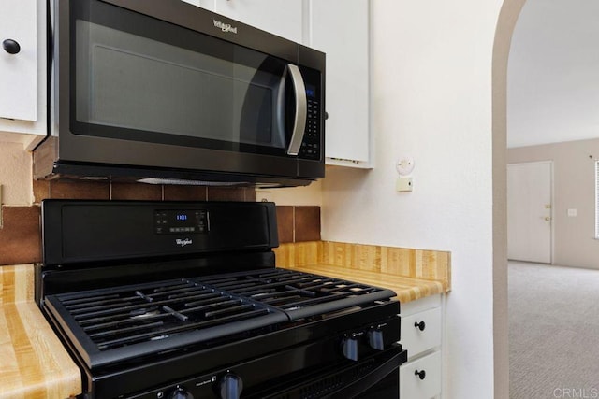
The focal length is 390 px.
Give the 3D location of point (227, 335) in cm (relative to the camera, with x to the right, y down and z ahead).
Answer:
(-14, 27, 76)

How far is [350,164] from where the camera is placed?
1.63 metres

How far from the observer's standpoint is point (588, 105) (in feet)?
15.6

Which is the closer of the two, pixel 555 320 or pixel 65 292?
pixel 65 292

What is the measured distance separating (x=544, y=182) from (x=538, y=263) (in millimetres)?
1531

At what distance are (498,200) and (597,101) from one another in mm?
4401

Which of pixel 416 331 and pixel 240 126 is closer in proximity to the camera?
pixel 240 126

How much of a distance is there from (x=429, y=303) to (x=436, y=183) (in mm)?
468

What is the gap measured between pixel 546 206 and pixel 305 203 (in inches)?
278

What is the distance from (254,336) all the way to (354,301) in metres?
0.32

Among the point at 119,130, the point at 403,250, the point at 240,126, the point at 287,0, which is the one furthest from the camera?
the point at 403,250

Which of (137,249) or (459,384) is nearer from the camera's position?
(137,249)

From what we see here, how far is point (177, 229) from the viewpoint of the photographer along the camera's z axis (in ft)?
4.19

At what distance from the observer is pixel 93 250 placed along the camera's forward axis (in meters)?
1.11

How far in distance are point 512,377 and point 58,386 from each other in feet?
9.16

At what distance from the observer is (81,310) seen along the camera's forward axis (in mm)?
873

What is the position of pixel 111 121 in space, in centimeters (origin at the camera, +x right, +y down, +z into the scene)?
(-44, -18, 90)

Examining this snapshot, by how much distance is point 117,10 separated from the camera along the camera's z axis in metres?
0.91

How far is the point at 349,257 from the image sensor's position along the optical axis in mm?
1829

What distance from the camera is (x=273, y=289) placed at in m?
1.14

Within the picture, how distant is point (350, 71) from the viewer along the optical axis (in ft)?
5.19

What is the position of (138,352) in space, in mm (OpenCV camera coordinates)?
(-270, 258, 648)

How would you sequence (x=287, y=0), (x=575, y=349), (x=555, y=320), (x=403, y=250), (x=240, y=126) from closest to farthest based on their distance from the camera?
(x=240, y=126), (x=287, y=0), (x=403, y=250), (x=575, y=349), (x=555, y=320)
